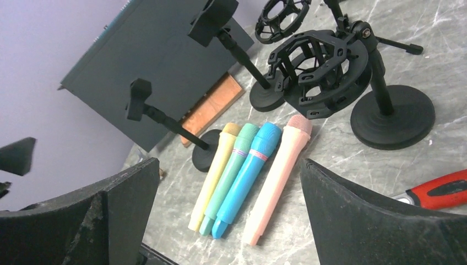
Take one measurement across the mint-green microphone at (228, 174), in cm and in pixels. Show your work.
Real size ≈ 23.2 cm
Endpoints: (201, 234), (252, 124)
Size in pixels = √((252 - 201)² + (234 - 124)²) = 121 px
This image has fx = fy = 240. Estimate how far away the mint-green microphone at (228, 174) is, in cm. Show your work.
Distance from the camera = focal length · real size / size in pixels = 240 · 23.2 / 121 = 46.0 cm
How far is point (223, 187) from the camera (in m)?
0.462
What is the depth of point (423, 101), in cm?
33.7
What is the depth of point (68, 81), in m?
0.613
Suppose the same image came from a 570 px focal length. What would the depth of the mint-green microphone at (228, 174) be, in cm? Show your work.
Distance from the camera = focal length · real size / size in pixels = 570 · 23.2 / 121 = 109.3 cm
